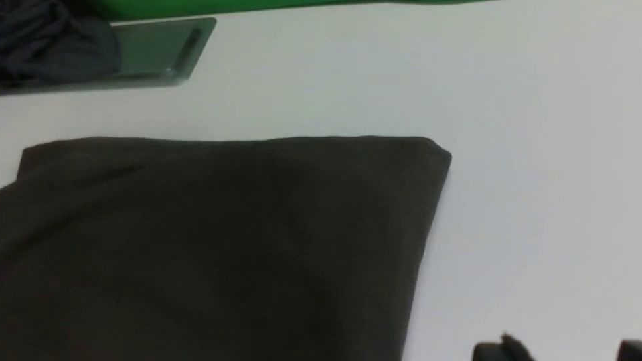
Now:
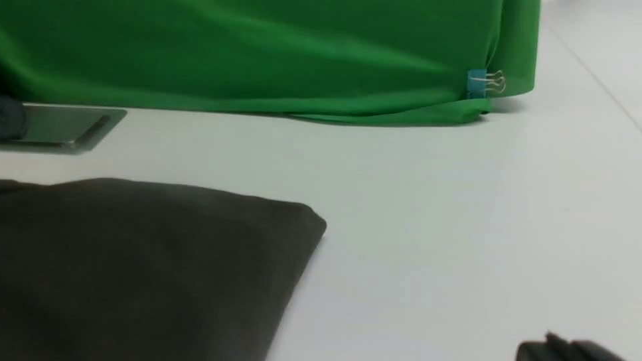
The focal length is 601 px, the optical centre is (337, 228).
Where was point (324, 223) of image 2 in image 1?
[448, 155]
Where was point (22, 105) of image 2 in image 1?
[111, 26]
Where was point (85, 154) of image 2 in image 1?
[184, 83]
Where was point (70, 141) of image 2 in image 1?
[167, 68]
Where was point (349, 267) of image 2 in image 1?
[482, 212]
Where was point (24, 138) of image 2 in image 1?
[121, 70]
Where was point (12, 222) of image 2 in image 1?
[131, 205]
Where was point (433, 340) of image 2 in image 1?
[589, 306]
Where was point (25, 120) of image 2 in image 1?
[118, 47]
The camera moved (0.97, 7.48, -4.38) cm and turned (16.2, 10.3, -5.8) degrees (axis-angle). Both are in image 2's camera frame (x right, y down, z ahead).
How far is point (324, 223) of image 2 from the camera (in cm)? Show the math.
In image 1: (448, 155)
Lens distortion: small
With the camera's turn undone = (448, 155) rotated by (-16.2, -10.3, 5.8) degrees = (337, 332)
Shift in y = 332 - 223 = 109 px
Pixels from centre = 332 - 228 = 104 px
Depth = (focal length * move down - pixels from centre * move ahead) / shift = (601 * 7.48 - 104 * (-4.38)) / 109 = (4495.48 - (-455.52)) / 109 = 4951 / 109 = 45.4 cm
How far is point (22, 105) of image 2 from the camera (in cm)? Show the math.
In image 1: (111, 26)
Lens distortion: small
With the camera's turn undone = (111, 26) rotated by (-16.2, -10.3, 5.8) degrees = (10, 167)
Shift in y = 167 - 105 = 62 px
Pixels from centre = 167 - 228 = -61 px
Depth = (focal length * move down - pixels from centre * move ahead) / shift = (601 * 7.48 - (-61) * (-4.38)) / 62 = (4495.48 - 267.18) / 62 = 4228.3 / 62 = 68.2 cm
